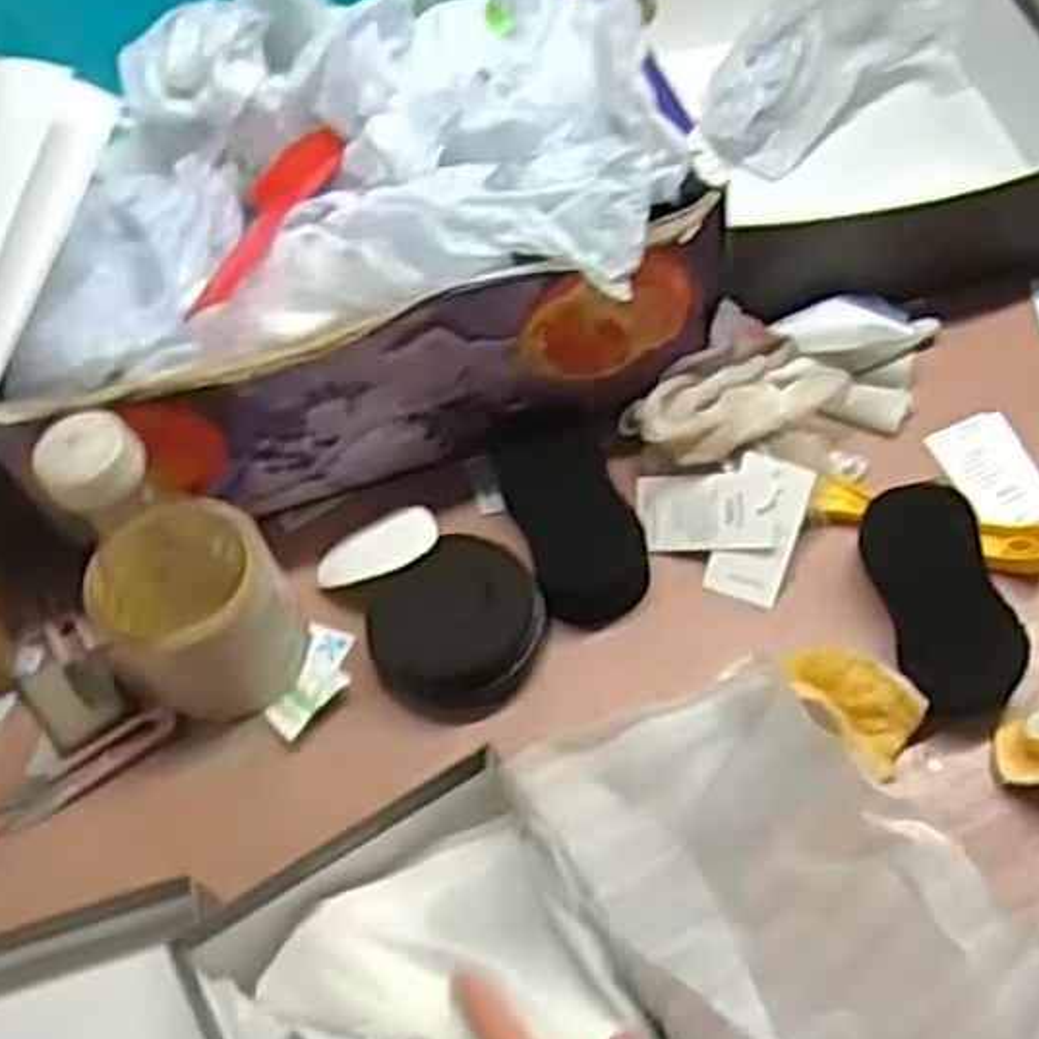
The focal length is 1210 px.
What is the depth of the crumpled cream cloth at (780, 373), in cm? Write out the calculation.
Edge pixels: (623, 415), (911, 364)
Actual span: about 17.1 cm
Span in the image = sqrt((911 - 623)^2 + (415 - 364)^2) = 292 px
Depth = focal length * actual span / span in the image = 1210 * 17.1 / 292 = 70.9 cm
